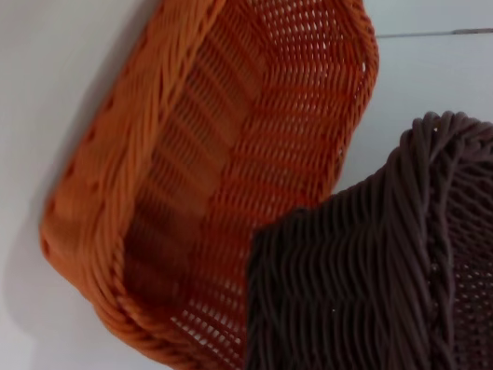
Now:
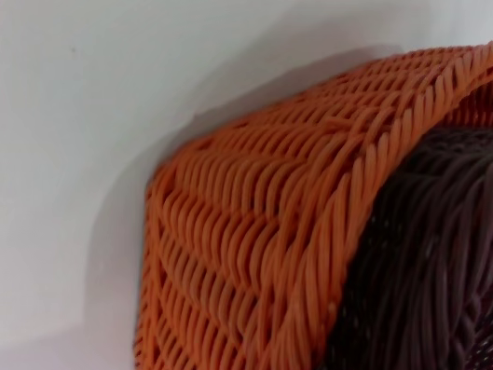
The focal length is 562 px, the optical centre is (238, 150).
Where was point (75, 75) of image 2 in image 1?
out of view
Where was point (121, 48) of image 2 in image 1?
out of view
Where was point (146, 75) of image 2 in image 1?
out of view
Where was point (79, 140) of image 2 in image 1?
out of view
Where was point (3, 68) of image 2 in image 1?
out of view
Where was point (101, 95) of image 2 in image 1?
out of view
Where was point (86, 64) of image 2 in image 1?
out of view
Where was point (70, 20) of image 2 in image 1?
out of view
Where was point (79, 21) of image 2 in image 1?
out of view
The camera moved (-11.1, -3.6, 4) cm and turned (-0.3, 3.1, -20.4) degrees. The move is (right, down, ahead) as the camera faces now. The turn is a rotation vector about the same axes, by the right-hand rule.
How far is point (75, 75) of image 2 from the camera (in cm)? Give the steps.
Same point in image 1: out of view, so can't triangulate
Estimated depth ≈ 16.5 cm
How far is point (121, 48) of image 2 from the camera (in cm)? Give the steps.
Same point in image 1: out of view, so can't triangulate
Estimated depth ≈ 17.4 cm
